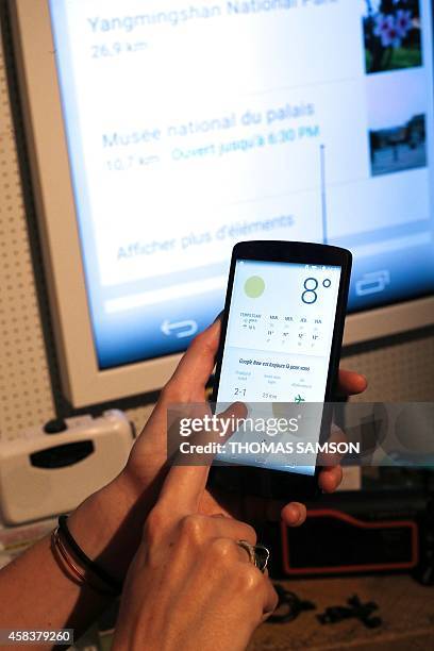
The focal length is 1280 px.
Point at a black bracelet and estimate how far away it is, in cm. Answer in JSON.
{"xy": [85, 558], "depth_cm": 68.1}
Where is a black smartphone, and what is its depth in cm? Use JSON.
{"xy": [280, 352], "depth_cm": 68.6}
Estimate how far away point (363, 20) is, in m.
0.898
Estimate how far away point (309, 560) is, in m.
0.867
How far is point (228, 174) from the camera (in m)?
0.873
